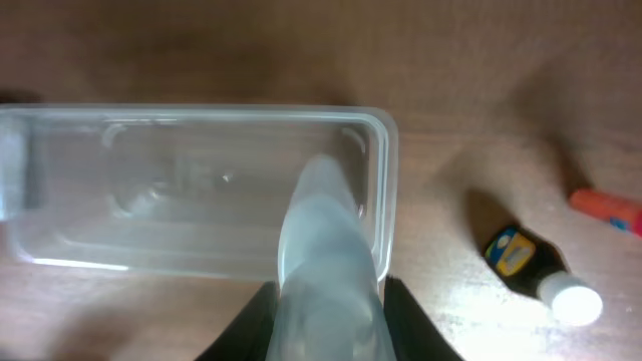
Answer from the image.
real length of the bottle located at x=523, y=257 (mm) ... 105
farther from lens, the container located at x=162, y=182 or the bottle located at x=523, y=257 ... container
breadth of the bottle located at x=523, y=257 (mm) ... 41
